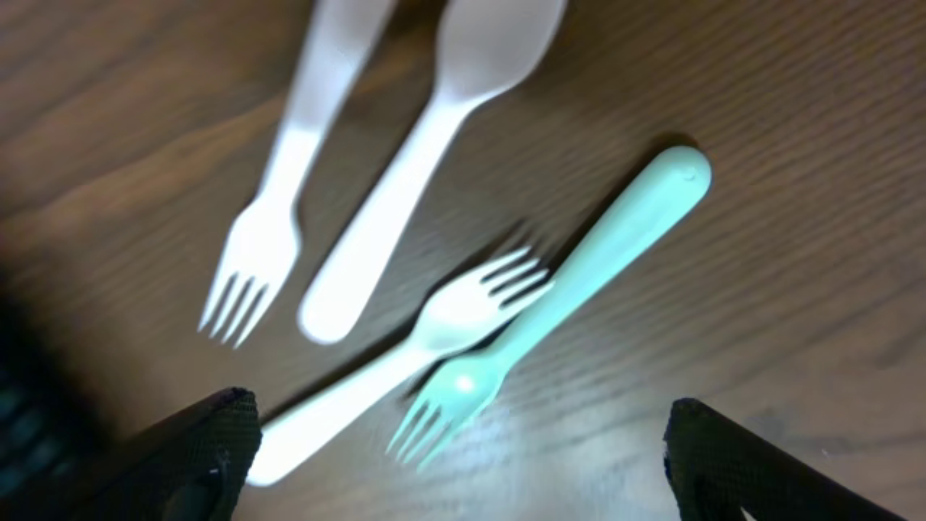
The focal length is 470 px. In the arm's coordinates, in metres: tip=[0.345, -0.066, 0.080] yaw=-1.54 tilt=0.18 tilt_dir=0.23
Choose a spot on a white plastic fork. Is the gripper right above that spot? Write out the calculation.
White plastic fork: pixel (320, 71)
Spot straight below the gripper: (468, 290)
Gap right in the picture ≈ -0.053 m
Gap up in the picture ≈ 0.080 m
Picture right, in the arm's axes = (cos(yaw), sin(yaw)) = (cos(-1.54), sin(-1.54)) = (0.031, -1.000)
Picture up, in the arm's axes = (-sin(yaw), cos(yaw)) = (1.000, 0.031)
Move = gap right × picture right + gap up × picture up = -0.053 × (0.031, -1.000) + 0.080 × (1.000, 0.031) = (0.078, 0.055) m
Target = tip + move = (0.345, -0.066) + (0.078, 0.055) = (0.423, -0.011) m
Distance to move = √(0.078² + 0.055²) = 0.095 m
Lined up (within 0.02 m)? 0.095 ≥ 0.02, so no
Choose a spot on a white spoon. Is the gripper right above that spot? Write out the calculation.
White spoon: pixel (497, 31)
Spot straight below the gripper: (468, 290)
Gap right in the picture ≈ 0.008 m
Gap up in the picture ≈ 0.092 m
Picture right, in the arm's axes = (cos(yaw), sin(yaw)) = (cos(-1.54), sin(-1.54)) = (0.031, -1.000)
Picture up, in the arm's axes = (-sin(yaw), cos(yaw)) = (1.000, 0.031)
Move = gap right × picture right + gap up × picture up = 0.008 × (0.031, -1.000) + 0.092 × (1.000, 0.031) = (0.092, -0.005) m
Target = tip + move = (0.345, -0.066) + (0.092, -0.005) = (0.437, -0.071) m
Distance to move = √(0.092² + (-0.005)²) = 0.092 m
Lined up (within 0.02 m)? 0.092 ≥ 0.02, so no
